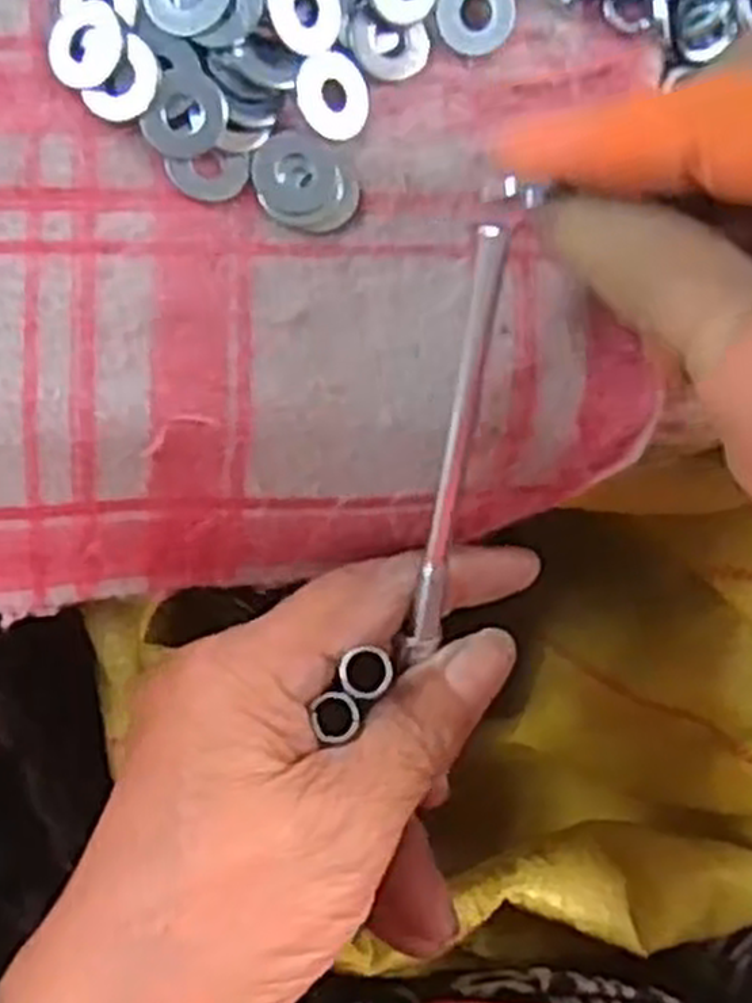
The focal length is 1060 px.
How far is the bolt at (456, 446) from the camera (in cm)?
23.6
